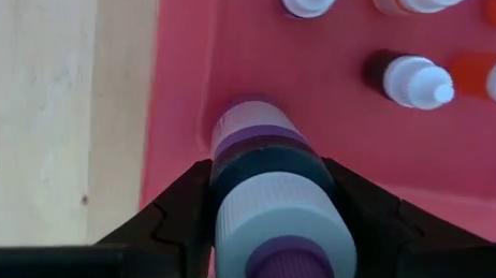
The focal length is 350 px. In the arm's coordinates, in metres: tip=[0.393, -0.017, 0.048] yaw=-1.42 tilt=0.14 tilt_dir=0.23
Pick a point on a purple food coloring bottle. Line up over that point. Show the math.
Purple food coloring bottle: at (252, 141)
Where the gripper would land: (260, 168)
Error right in the image ≈ -0.004 m
Error up in the image ≈ 0.015 m
Image right, in the arm's axes = (cos(yaw), sin(yaw)) = (cos(-1.42), sin(-1.42)) = (0.150, -0.989)
Image up, in the arm's axes = (-sin(yaw), cos(yaw)) = (0.989, 0.150)
Move = error right × image right + error up × image up = -0.004 × (0.150, -0.989) + 0.015 × (0.989, 0.150) = (0.014, 0.006) m
Target = tip + move = (0.393, -0.017) + (0.014, 0.006) = (0.407, -0.011) m
Distance to move = √(0.014² + 0.006²) = 0.015 m
Lined up already (within 0.02 m)? 0.015 < 0.02, so yes
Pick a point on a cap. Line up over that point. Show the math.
Cap: at (278, 201)
Where the gripper would land: (260, 168)
Error right in the image ≈ 0.000 m
Error up in the image ≈ 0.011 m, after correcting for the viewing angle (in raw pixels, the point is below the landing spot)
Image right, in the arm's axes = (cos(yaw), sin(yaw)) = (cos(-1.42), sin(-1.42)) = (0.150, -0.989)
Image up, in the arm's axes = (-sin(yaw), cos(yaw)) = (0.989, 0.150)
Move = error right × image right + error up × image up = 0.000 × (0.150, -0.989) + 0.011 × (0.989, 0.150) = (0.011, 0.002) m
Target = tip + move = (0.393, -0.017) + (0.011, 0.002) = (0.404, -0.015) m
Distance to move = √(0.011² + 0.002²) = 0.011 m
Lined up already (within 0.02 m)? 0.011 < 0.02, so yes
